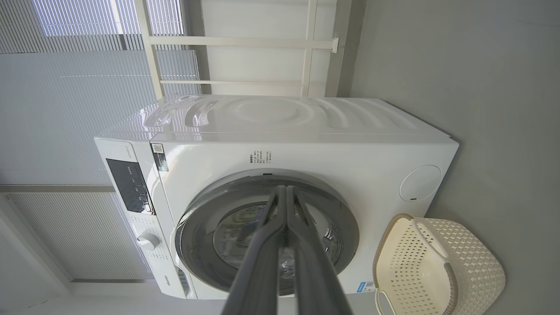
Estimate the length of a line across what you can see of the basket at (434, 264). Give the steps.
Actual size ≈ 27.9 cm
Edge pixels: (373, 264), (499, 264)
Size in the image = 499 - 373 = 126 px
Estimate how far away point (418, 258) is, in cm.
58.0
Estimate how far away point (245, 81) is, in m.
1.069
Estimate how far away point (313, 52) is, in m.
1.045
